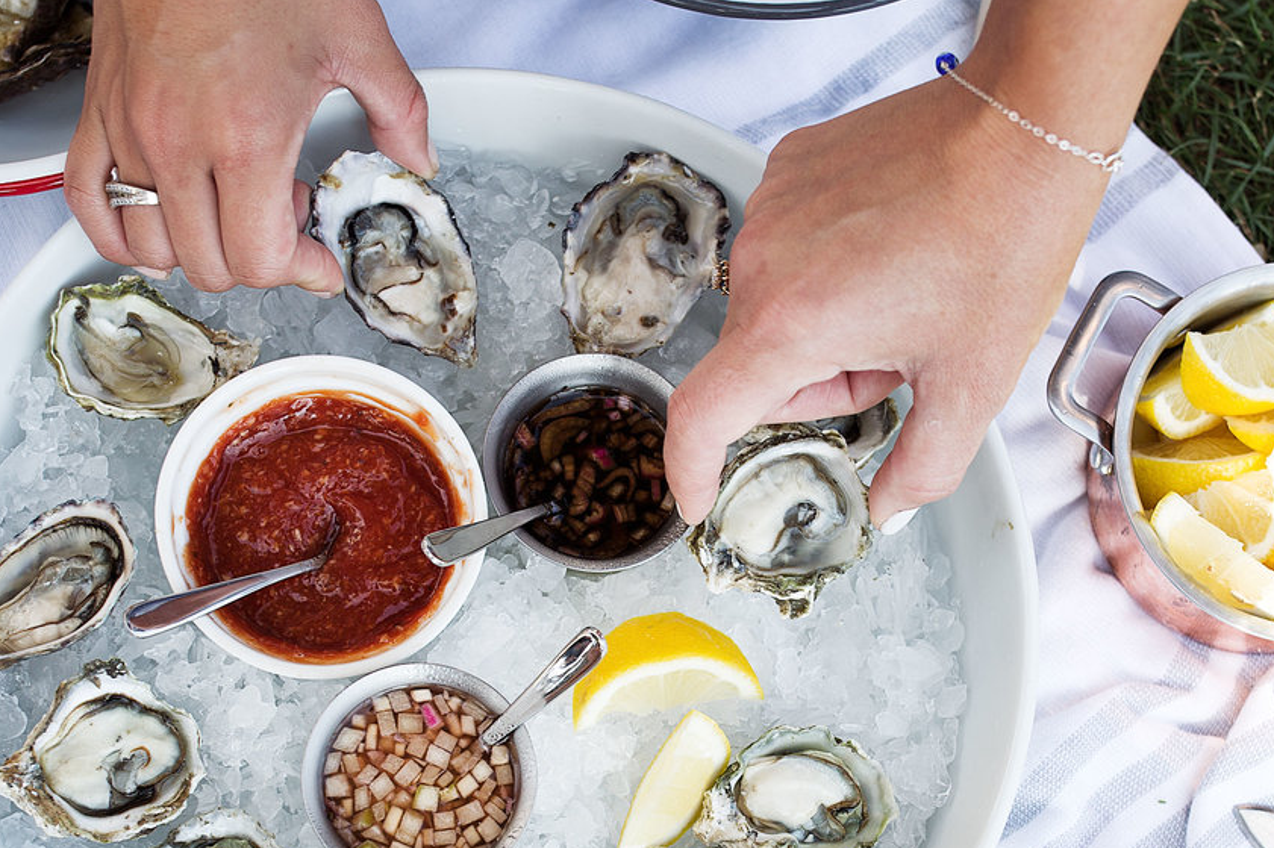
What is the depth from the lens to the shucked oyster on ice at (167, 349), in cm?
73.3
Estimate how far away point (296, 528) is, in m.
0.706
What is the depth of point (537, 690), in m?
0.709
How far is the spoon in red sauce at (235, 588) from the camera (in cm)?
68.3
